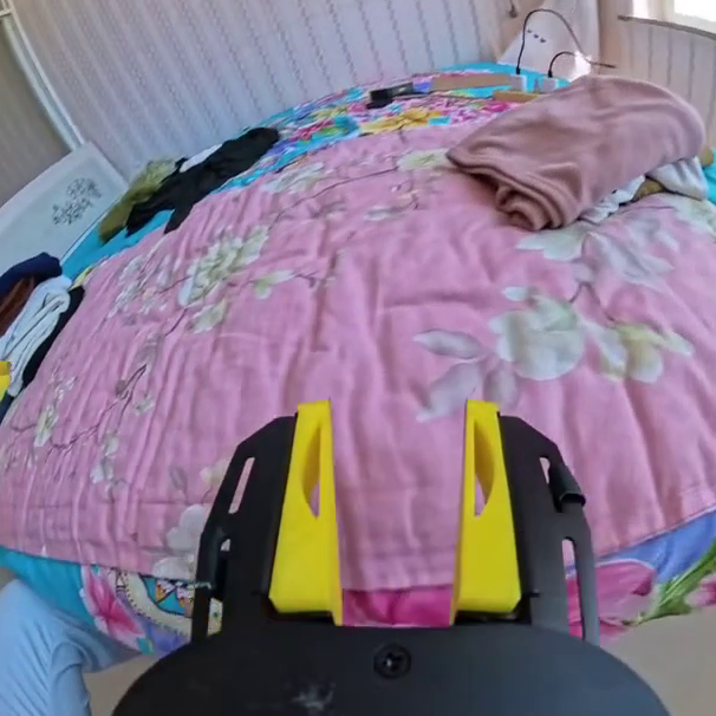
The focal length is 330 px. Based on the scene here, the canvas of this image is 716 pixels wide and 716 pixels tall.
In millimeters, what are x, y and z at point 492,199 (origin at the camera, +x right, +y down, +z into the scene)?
(185, -233, 425)

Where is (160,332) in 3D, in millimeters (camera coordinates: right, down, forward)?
(-327, -49, 501)

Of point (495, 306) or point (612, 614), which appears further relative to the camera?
point (495, 306)

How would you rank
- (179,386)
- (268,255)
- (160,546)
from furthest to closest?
(268,255) → (179,386) → (160,546)

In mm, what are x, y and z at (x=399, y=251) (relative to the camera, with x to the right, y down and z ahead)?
(48, -130, 392)

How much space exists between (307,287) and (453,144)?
0.478 m

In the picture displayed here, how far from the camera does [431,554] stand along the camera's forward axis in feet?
0.639

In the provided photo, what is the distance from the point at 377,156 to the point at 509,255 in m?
0.453

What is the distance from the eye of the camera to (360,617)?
0.194 metres

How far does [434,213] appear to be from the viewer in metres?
0.434

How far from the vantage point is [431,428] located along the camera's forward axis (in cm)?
24.0

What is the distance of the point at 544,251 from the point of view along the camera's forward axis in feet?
1.062

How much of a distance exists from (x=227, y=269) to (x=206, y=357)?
20.8cm

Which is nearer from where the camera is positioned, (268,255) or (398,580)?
(398,580)

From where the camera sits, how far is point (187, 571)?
240mm

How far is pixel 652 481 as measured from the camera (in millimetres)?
160

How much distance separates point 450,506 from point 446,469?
0.087 ft

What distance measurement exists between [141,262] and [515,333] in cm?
89.6

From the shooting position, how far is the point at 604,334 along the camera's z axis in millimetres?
242

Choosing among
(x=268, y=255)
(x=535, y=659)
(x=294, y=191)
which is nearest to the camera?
(x=535, y=659)

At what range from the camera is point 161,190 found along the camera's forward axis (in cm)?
115.4

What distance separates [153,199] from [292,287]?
3.745 ft
